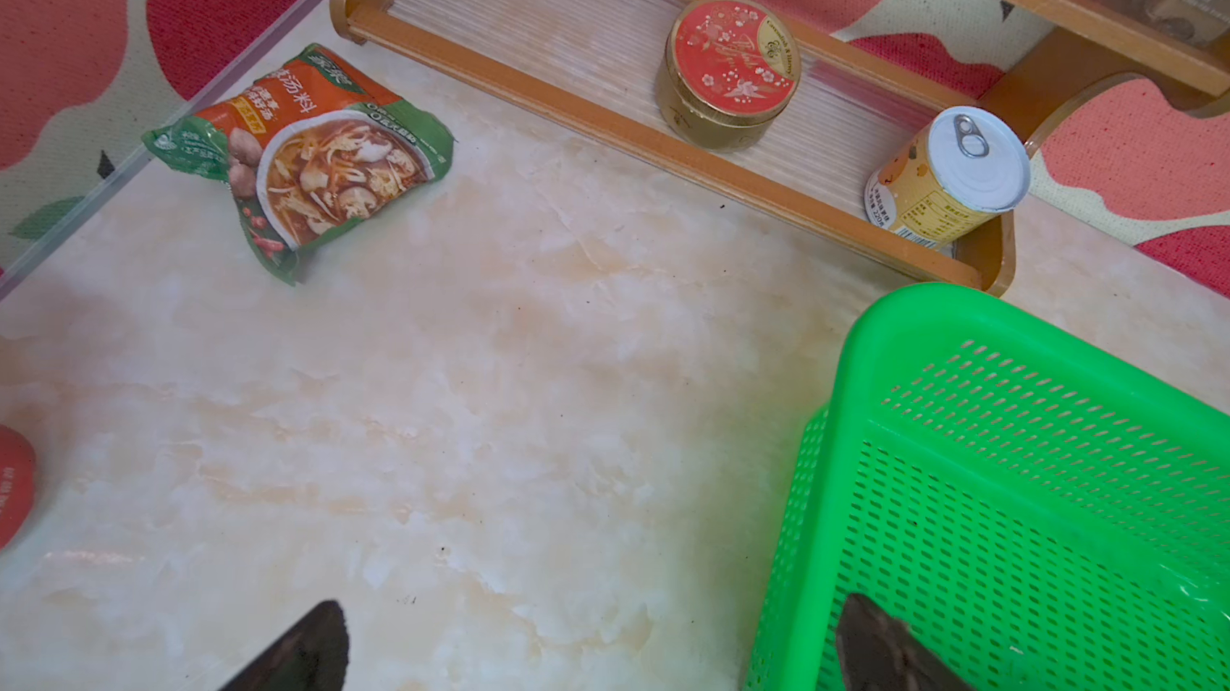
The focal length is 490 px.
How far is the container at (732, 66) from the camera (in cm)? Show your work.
True size ≈ 9.3 cm
Edges: (668, 37), (782, 110)
Apparent size = sqrt((782 - 668)^2 + (110 - 37)^2) = 135 px
Depth = focal length * true size / apparent size = 490 * 9.3 / 135 = 33.8 cm
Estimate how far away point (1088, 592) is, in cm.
29.5
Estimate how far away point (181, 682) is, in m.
0.21
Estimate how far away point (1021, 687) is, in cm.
26.8
